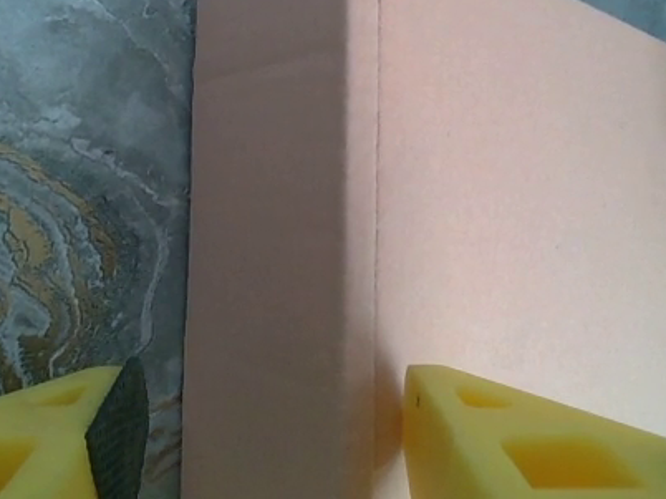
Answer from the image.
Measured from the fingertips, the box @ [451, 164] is 5 centimeters away.
